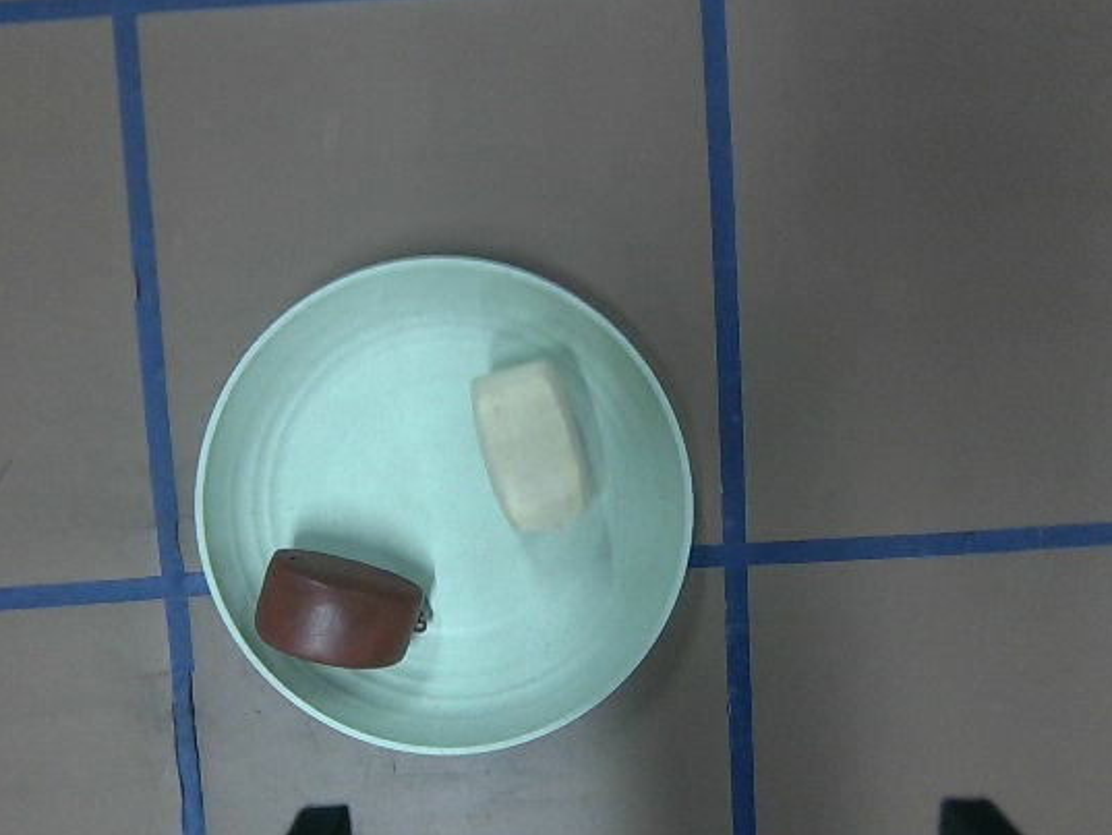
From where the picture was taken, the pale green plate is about 405 mm away.
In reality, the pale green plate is 201 mm wide.
